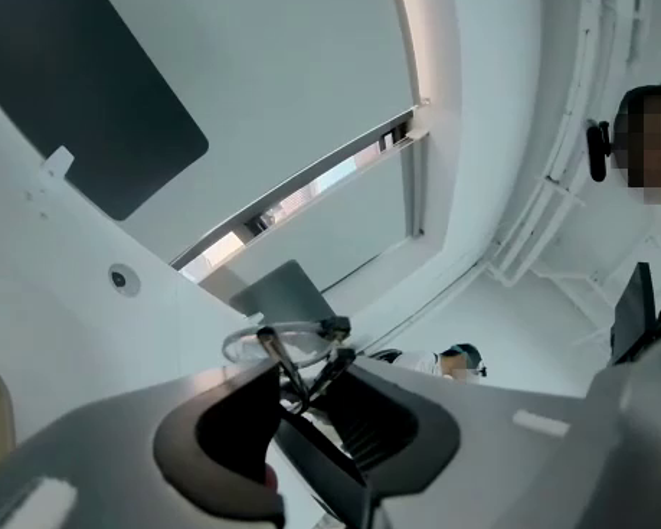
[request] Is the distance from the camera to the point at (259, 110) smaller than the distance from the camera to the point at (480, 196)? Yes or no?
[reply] Yes
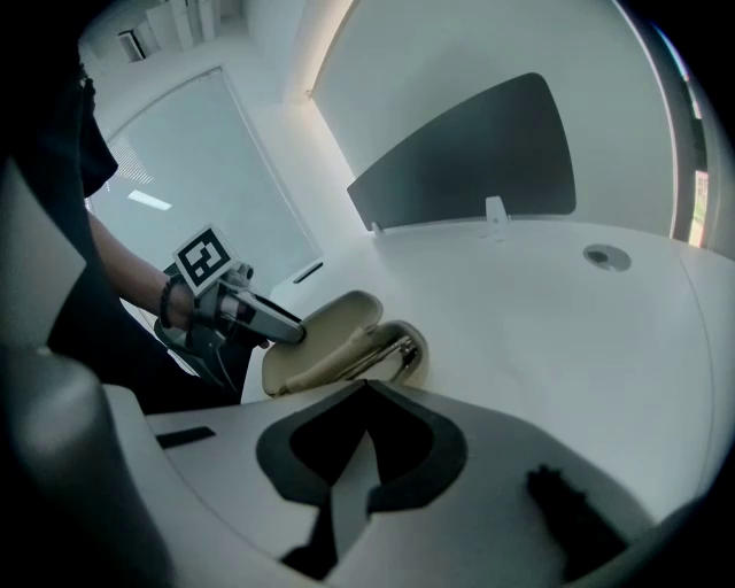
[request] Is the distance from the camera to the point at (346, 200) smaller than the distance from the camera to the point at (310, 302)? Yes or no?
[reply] No
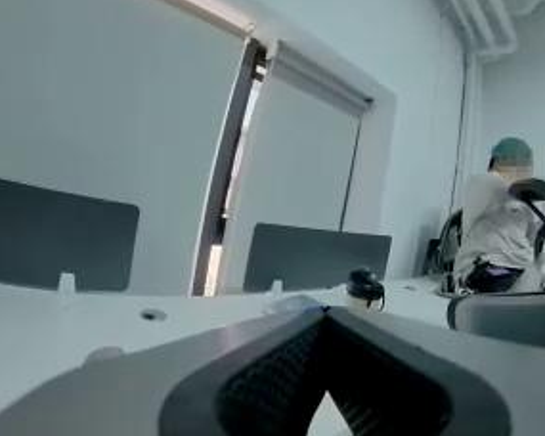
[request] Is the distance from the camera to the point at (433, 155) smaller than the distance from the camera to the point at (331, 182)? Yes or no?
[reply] No
